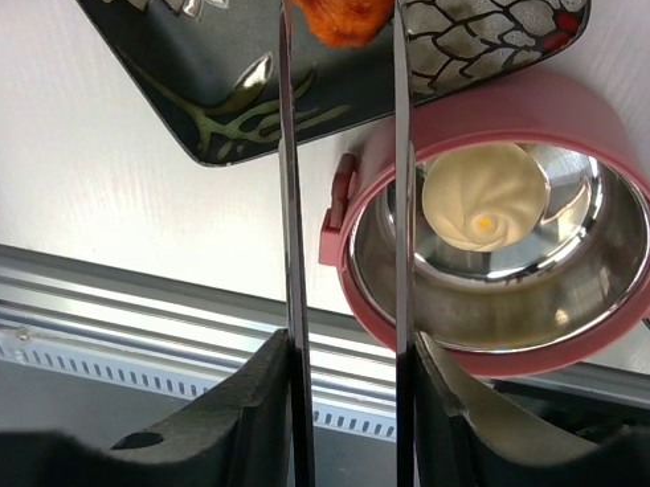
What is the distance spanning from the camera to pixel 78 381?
1.580 feet

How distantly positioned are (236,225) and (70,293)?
0.163m

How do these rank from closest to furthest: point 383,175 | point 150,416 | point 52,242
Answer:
point 383,175 < point 52,242 < point 150,416

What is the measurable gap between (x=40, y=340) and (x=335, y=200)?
1.085 ft

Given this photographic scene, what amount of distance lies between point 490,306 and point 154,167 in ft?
0.684

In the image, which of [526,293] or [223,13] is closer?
[223,13]

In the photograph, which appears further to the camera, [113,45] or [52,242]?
[52,242]

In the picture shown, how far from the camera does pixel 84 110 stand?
0.953 feet

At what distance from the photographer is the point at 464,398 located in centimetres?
9.0

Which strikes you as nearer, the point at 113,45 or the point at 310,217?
the point at 113,45

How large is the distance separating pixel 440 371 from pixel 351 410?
1.145 feet

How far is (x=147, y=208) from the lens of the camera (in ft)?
1.079

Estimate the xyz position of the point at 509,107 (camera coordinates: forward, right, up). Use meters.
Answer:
(0.200, 0.072, 0.053)

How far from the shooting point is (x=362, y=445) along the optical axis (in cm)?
47.1

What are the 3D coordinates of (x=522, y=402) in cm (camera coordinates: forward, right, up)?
(37.1, 14.7, -11.9)

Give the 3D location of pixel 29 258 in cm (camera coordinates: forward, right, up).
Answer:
(38.3, -21.1, -1.1)

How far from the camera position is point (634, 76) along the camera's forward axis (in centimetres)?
22.3

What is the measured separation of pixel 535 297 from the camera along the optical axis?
0.277 metres

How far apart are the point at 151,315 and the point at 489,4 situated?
0.314 metres

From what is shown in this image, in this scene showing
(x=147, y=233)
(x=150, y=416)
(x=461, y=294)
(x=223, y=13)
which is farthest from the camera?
(x=150, y=416)

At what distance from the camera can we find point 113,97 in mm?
282

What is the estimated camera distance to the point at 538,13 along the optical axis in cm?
19.7

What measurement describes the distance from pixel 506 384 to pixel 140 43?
1.042 feet
